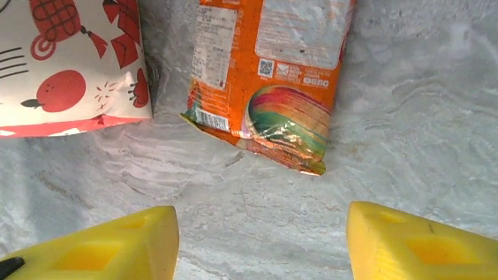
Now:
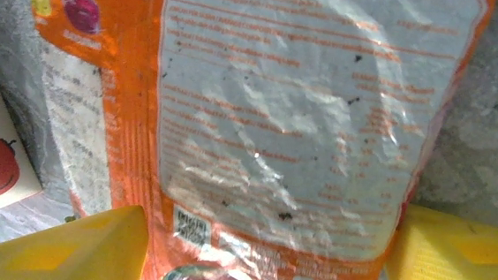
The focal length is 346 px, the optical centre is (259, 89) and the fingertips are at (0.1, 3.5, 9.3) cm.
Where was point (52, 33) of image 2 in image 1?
[215, 2]
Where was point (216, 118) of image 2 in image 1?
[281, 18]
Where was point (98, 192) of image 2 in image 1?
[221, 68]
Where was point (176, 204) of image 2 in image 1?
[260, 58]
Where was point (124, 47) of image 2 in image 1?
[249, 1]
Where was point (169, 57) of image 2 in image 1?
[267, 1]
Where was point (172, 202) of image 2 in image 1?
[259, 58]
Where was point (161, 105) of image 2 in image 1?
[261, 18]
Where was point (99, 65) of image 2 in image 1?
[237, 9]
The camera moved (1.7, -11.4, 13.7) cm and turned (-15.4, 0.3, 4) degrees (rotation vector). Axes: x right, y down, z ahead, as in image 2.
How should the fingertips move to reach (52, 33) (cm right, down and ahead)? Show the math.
In image 1: (215, 2)
Lens distortion: small
With the camera's turn undone = (215, 2) rotated by (15.4, -0.3, -4) degrees = (198, -103)
Disparity in x = 198 - 52 = 146 px
Pixels from centre = 198 - 259 = -61 px
Depth = (focal length * move right - pixels from centre * move ahead) / disparity = (346 * 1.7 - (-61) * 13.7) / 146 = (588.2 - (-835.7)) / 146 = 1423.9 / 146 = 9.8 cm
Right of the camera = (x - centre x) * depth / focal length = (52 - 259) * 9.8 / 346 = -5.9 cm
Down from the camera = (y - centre y) * depth / focal length = (33 - 89) * 9.8 / 346 = -1.6 cm
Offset = (right, down, depth) - fingertips = (-5.9, -1.6, 9.8) - (0.1, 3.5, 9.3) = (-6.0, -5.1, 0.5) cm
Is that point where the fingertips would close? no
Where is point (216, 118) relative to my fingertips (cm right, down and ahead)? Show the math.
In image 1: (281, 18)
Lens distortion: small
With the camera's turn undone = (281, 18) rotated by (15.4, -0.3, -4) degrees = (272, -89)
Disparity in y = -89 - 118 = -207 px
Pixels from centre = -89 - 89 = -178 px
Depth = (focal length * move down - pixels from centre * move ahead) / disparity = (346 * (-11.4) - (-178) * 13.7) / (-207) = (-3944.4 - (-2438.6)) / (-207) = -1505.8 / (-207) = 7.3 cm
Right of the camera = (x - centre x) * depth / focal length = (216 - 259) * 7.3 / 346 = -0.9 cm
Down from the camera = (y - centre y) * depth / focal length = (118 - 89) * 7.3 / 346 = 0.6 cm
Offset = (right, down, depth) - fingertips = (-0.9, 0.6, 7.3) - (0.1, 3.5, 9.3) = (-1.0, -2.9, -2.0) cm
Is that point where the fingertips would close? no
